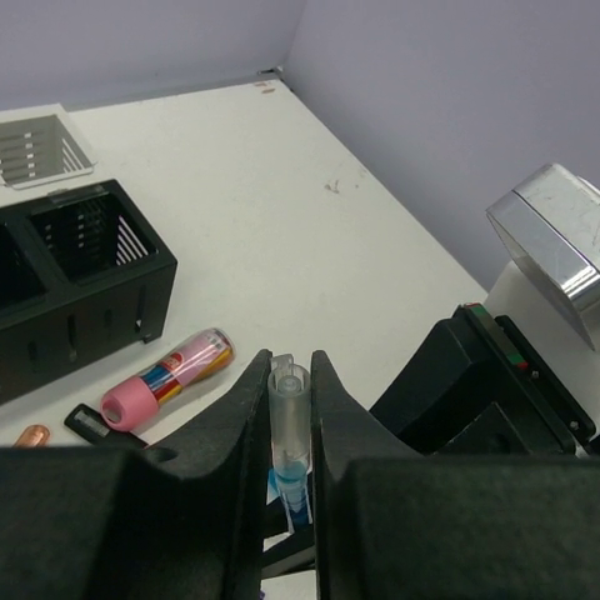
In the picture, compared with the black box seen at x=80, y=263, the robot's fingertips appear lower.
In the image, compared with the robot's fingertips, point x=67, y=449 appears lower.
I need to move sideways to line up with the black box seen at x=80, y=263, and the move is 22.1 centimetres left.
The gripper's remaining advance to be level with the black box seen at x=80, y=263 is 26.9 centimetres.
